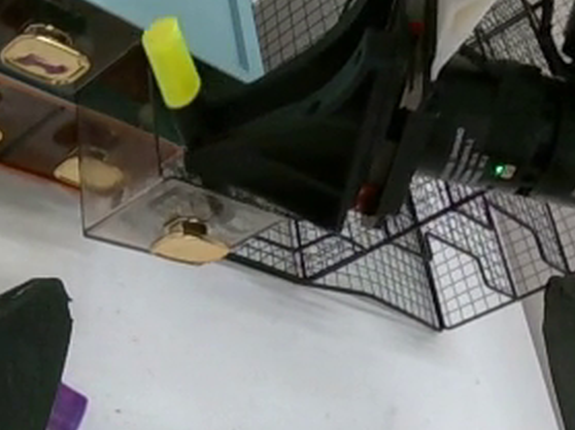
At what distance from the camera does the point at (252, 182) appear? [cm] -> 37.1
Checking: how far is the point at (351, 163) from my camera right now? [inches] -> 13.6
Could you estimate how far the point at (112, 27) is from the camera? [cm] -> 38.5
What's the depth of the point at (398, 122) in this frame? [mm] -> 328
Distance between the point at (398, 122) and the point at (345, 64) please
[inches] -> 1.7
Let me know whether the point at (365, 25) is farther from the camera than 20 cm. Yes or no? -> yes
